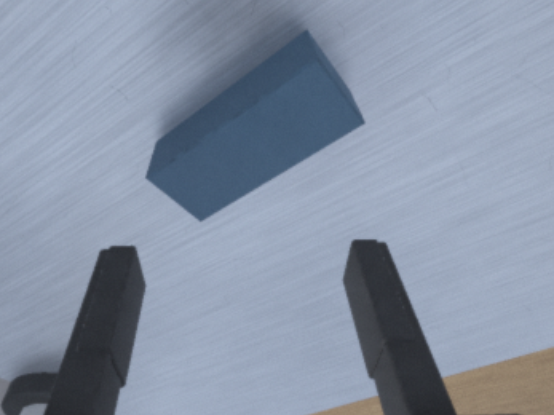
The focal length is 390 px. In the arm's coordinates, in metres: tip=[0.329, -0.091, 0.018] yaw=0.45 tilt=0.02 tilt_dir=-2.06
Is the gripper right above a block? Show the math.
Block: at (254, 130)
Spot straight below the gripper: (243, 163)
Offset right in the picture ≈ 0.005 m
Offset up in the picture ≈ 0.019 m
Picture right, in the arm's axes = (cos(yaw), sin(yaw)) = (cos(0.45), sin(0.45)) = (0.900, 0.435)
Picture up, in the arm's axes = (-sin(yaw), cos(yaw)) = (-0.435, 0.900)
Move = offset right × picture right + offset up × picture up = 0.005 × (0.900, 0.435) + 0.019 × (-0.435, 0.900) = (-0.004, 0.019) m
Goal = tip + move = (0.329, -0.091) + (-0.004, 0.019) = (0.325, -0.072) m
Distance to move = √((-0.004)² + 0.019²) = 0.019 m
Lined up (within 0.02 m)? 0.019 < 0.02, so yes
